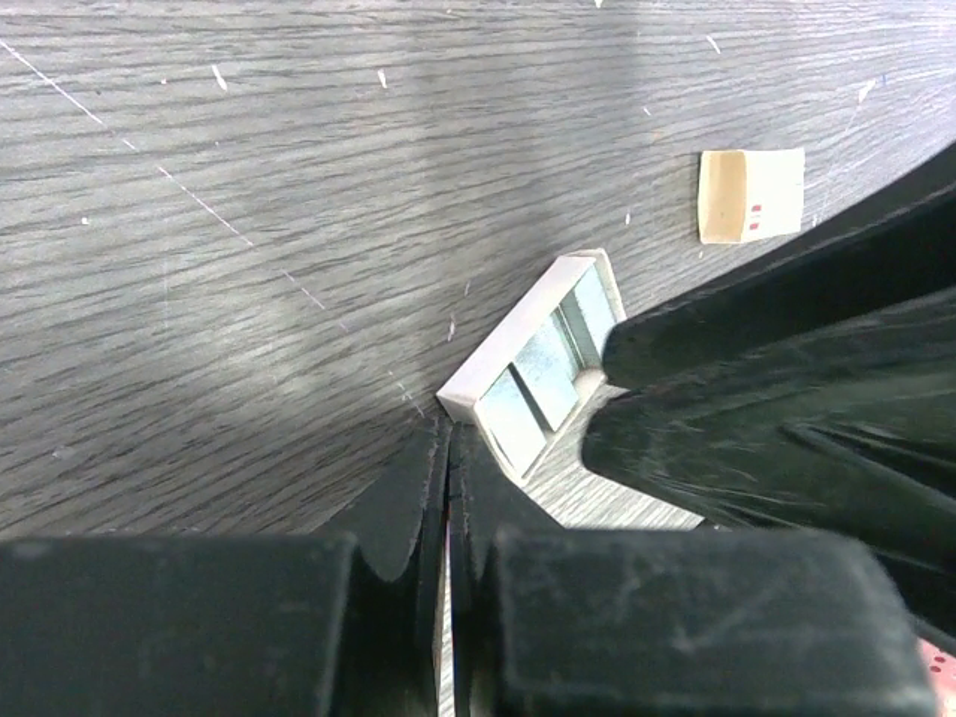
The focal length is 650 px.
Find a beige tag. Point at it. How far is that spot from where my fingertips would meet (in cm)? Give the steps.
Where the fingertips would meet: pixel (446, 440), depth ≈ 14.9 cm
Beige tag: pixel (749, 179), depth ≈ 21.2 cm
Ahead = object depth - fingertip depth = 21.2 - 14.9 = 6.3 cm
Right of the fingertips ≈ 9.9 cm
Down from the fingertips ≈ -7.8 cm
Straight-line distance = √(ahead² + right² + down²) = √(6.3² + 9.9² + (-7.8)²) = 14.1 cm
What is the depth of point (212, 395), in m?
0.12
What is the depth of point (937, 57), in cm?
41.7
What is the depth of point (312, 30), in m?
0.12
